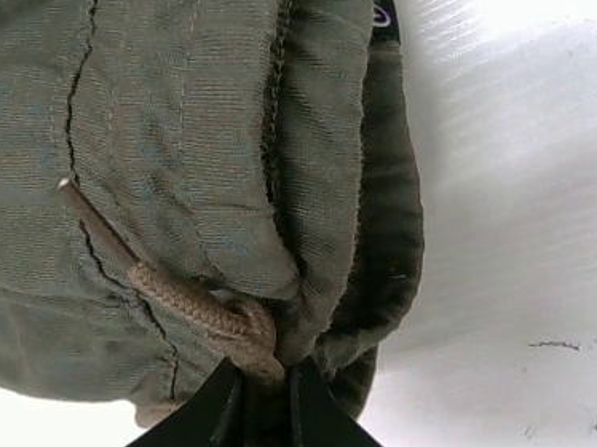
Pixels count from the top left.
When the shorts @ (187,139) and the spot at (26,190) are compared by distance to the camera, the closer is the shorts @ (187,139).
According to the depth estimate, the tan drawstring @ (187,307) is 0.142 m from the camera.
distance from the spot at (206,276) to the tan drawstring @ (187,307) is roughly 0.010 m
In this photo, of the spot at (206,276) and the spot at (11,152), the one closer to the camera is the spot at (206,276).
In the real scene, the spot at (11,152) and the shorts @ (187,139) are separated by 0.076 m, point to point.
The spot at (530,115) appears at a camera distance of 0.170 m.
